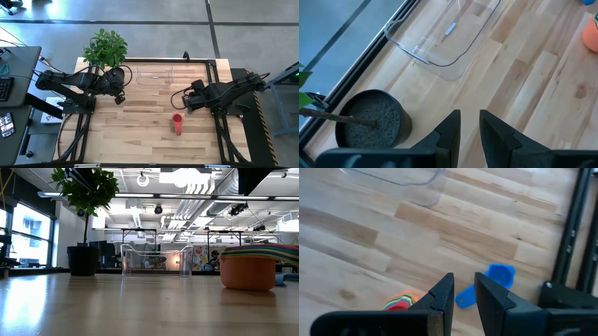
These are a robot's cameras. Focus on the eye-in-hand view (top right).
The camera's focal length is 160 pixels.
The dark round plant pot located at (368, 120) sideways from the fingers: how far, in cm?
left: 16.3
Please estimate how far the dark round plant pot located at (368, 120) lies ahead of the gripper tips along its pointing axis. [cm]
13.8
